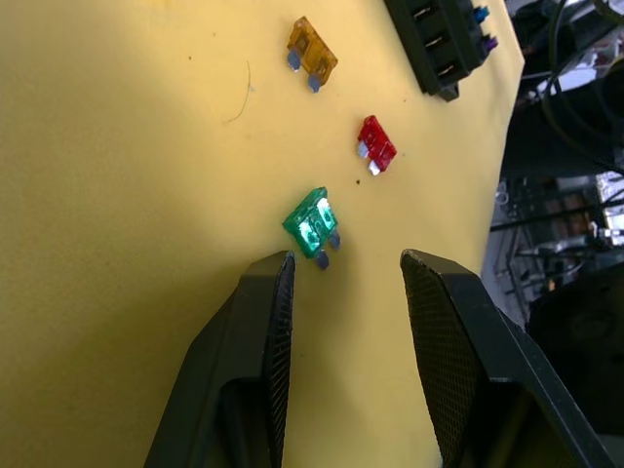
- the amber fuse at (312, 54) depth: 124 mm.
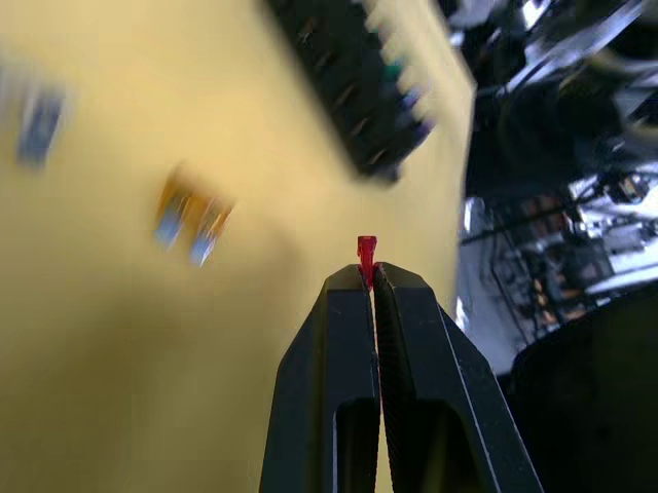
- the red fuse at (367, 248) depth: 108 mm.
